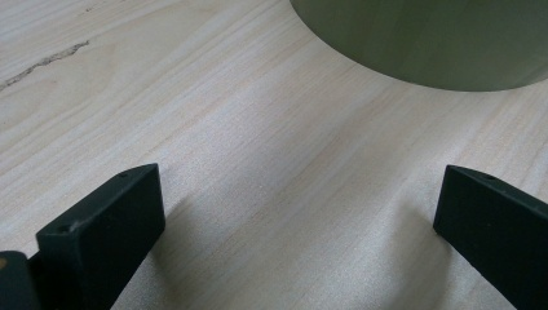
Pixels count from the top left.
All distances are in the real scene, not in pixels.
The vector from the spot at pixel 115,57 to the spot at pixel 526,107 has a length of 18.6 centimeters.
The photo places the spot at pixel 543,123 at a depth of 11.6 centimeters.
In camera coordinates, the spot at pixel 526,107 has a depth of 11.9 centimeters.
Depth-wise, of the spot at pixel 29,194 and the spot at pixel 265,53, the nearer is the spot at pixel 29,194.
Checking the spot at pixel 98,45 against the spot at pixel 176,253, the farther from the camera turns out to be the spot at pixel 98,45.
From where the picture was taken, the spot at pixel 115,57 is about 13.3 centimeters away.
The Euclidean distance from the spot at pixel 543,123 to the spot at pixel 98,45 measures 20.3 centimeters.
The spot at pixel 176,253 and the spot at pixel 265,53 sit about 9.5 centimeters from each other.
